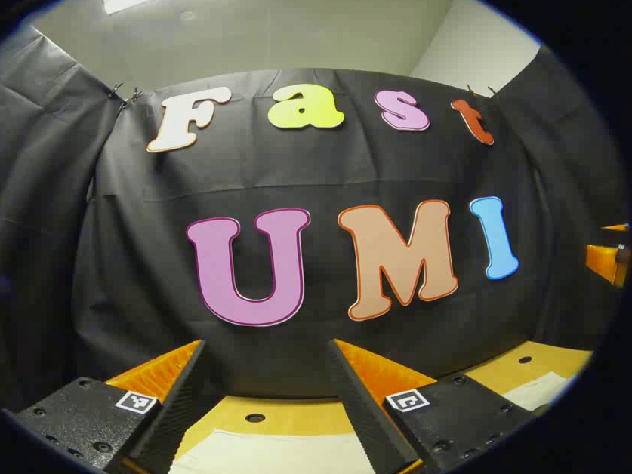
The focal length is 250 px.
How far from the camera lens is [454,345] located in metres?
0.576

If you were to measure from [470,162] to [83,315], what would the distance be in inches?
58.92

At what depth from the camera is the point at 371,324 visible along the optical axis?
1.830 feet

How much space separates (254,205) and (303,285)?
260 millimetres

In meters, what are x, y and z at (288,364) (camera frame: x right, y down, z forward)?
(-0.055, 0.373, 0.544)

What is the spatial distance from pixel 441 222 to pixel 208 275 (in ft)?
2.145

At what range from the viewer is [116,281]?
1.747 ft

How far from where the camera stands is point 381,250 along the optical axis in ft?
1.949

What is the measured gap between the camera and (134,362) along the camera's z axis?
0.497 meters

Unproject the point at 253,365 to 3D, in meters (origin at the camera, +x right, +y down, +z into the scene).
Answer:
(-0.148, 0.387, 0.537)

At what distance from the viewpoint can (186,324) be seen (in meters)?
0.525

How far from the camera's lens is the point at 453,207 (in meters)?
0.662

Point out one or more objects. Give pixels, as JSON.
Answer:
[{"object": "wooden table", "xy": [285, 415]}]

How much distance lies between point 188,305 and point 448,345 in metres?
0.752

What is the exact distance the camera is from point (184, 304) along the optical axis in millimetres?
534
